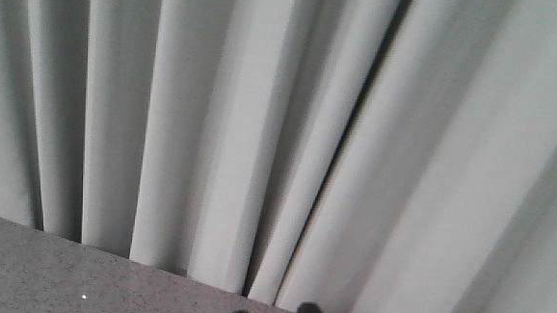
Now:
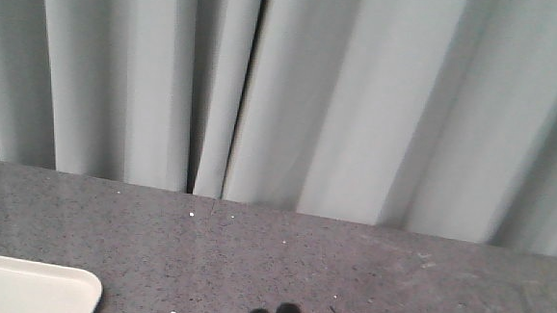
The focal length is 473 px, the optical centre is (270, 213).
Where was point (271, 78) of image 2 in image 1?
[333, 208]
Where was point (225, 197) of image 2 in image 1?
[278, 305]
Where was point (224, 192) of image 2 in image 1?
[277, 299]
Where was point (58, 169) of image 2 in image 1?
[131, 259]
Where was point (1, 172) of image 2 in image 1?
[82, 258]
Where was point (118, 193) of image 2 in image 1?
[179, 289]
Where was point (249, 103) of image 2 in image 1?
[310, 226]
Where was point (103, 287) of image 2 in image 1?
out of view
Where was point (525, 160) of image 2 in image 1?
out of view
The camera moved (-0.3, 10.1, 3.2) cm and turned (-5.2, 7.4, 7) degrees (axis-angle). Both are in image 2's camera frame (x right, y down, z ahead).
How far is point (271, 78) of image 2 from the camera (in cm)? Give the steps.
In image 1: (333, 208)
Lens distortion: small
Without the rotation = (333, 208) rotated by (5.2, -7.4, -7) degrees = (268, 161)
Disparity in y = 161 − 78 = 83 px
Pixels from centre = 161 − 213 = -52 px
Depth = (focal length × move down − pixels from centre × move ahead) ÷ disparity = (473 × 10.1 − (-52) × 3.2) ÷ 83 = (4777.3 − (-166.4)) ÷ 83 = 4943.7 ÷ 83 = 59.6 cm
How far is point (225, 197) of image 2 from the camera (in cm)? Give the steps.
In image 1: (278, 305)
Lens distortion: small
Without the rotation = (278, 305) rotated by (5.2, -7.4, -7) degrees = (226, 264)
Disparity in y = 264 − 197 = 67 px
Pixels from centre = 264 − 213 = 51 px
Depth = (focal length × move down − pixels from centre × move ahead) ÷ disparity = (473 × 10.1 − 51 × 3.2) ÷ 67 = (4777.3 − 163.2) ÷ 67 = 4614.1 ÷ 67 = 68.9 cm
